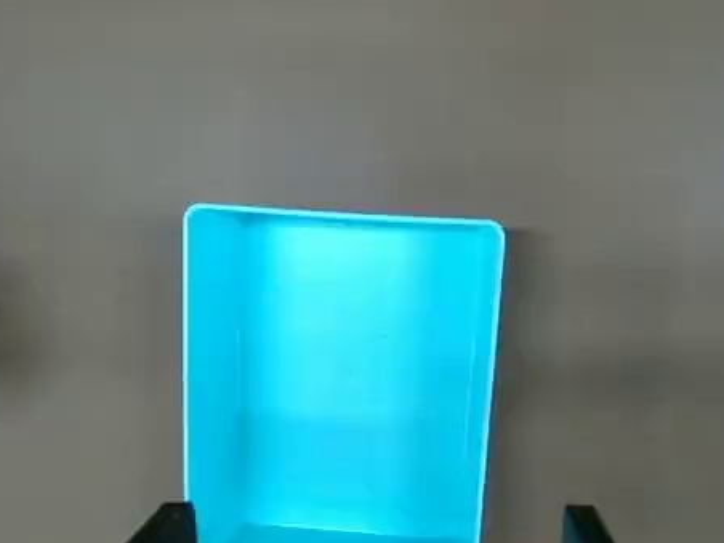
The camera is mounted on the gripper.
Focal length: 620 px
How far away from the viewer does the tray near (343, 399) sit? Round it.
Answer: 58 centimetres.
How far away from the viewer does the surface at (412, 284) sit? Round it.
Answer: 56 centimetres.
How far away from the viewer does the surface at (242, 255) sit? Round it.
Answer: 57 centimetres.
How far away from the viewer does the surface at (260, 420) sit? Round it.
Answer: 59 centimetres.
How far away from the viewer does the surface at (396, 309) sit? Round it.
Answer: 57 centimetres.
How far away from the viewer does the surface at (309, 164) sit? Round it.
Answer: 56 centimetres.
